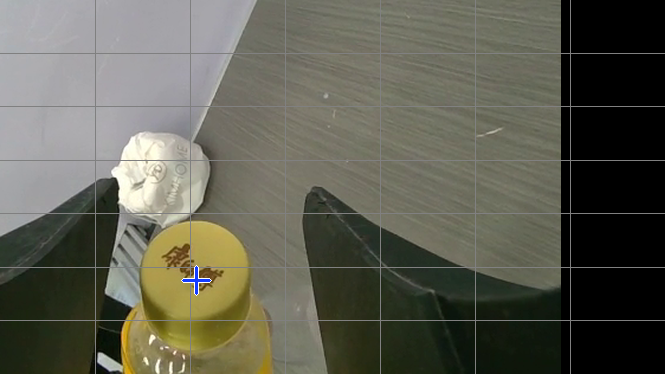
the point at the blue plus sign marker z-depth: 12 cm
